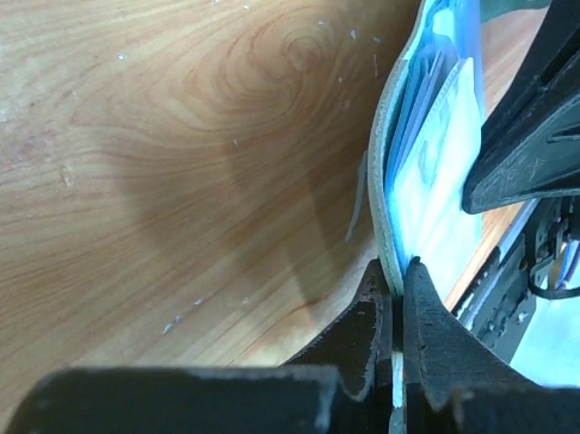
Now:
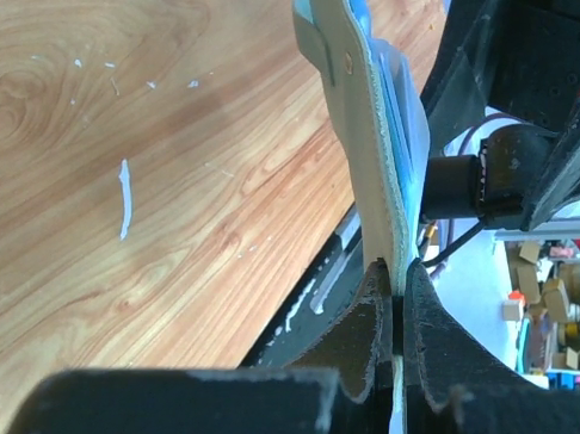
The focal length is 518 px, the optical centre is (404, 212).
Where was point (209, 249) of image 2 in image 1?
hidden
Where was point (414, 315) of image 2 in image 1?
on the gripper
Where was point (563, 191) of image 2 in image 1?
moved
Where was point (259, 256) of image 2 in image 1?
hidden
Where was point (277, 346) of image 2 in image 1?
hidden
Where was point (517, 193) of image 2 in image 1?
out of view
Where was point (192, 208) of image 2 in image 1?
hidden
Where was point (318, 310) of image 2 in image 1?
[468, 326]
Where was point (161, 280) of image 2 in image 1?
hidden
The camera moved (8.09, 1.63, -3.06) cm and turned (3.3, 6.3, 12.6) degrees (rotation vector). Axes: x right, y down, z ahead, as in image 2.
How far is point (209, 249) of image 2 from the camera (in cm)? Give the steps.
Same point in image 1: hidden, so can't triangulate
Estimated depth ≈ 26.1 cm
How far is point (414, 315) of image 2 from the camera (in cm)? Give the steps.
Same point in image 1: it moves with the camera, so can't triangulate
Estimated depth ≈ 10.2 cm
